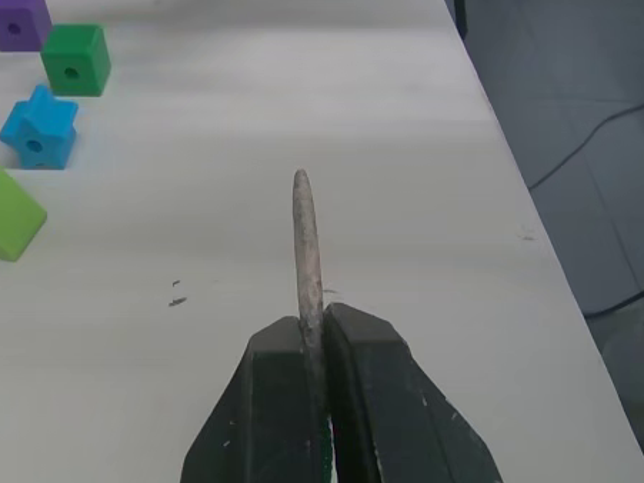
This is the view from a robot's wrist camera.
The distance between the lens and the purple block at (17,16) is 337 millimeters.
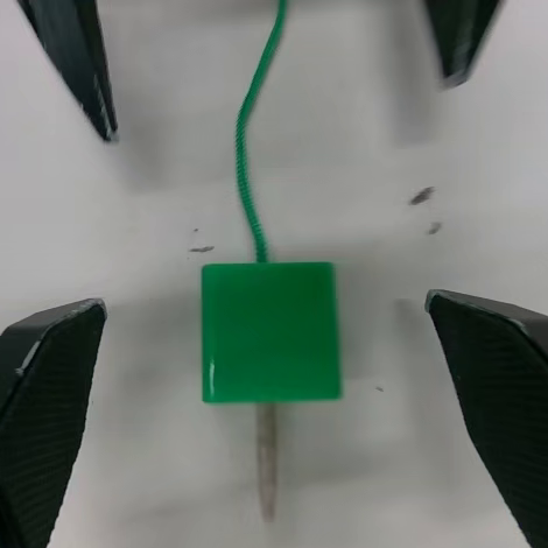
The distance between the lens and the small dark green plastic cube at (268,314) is 95 millimeters.
